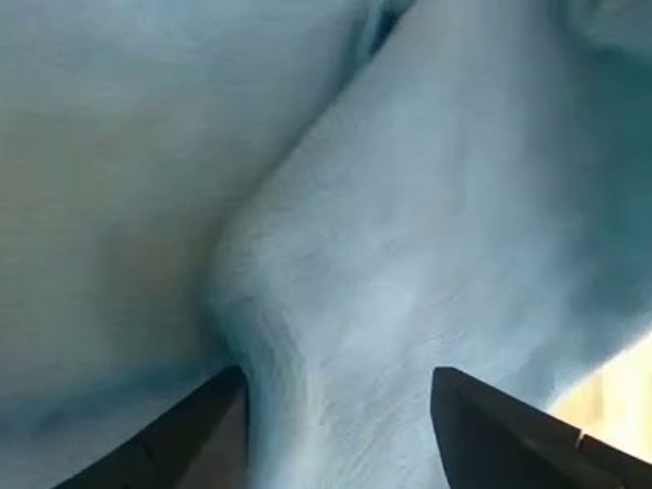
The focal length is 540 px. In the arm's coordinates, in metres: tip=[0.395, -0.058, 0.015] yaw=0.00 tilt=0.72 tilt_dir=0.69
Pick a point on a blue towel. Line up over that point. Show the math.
Blue towel: pixel (340, 414)
Spot straight below the gripper: (312, 382)
Offset right in the picture ≈ 0.010 m
Offset up in the picture ≈ -0.009 m
Picture right, in the arm's axes = (cos(yaw), sin(yaw)) = (cos(0.00), sin(0.00)) = (1.000, 0.000)
Picture up, in the arm's axes = (-sin(yaw), cos(yaw)) = (0.000, 1.000)
Move = offset right · picture right + offset up · picture up = 0.010 · (1.000, 0.000) + (-0.009) · (0.000, 1.000) = (0.010, -0.009) m
Target = tip + move = (0.395, -0.058) + (0.010, -0.009) = (0.405, -0.067) m
Distance to move = √(0.010² + (-0.009)²) = 0.013 m
Lined up already (within 0.02 m)? 0.013 < 0.02, so yes
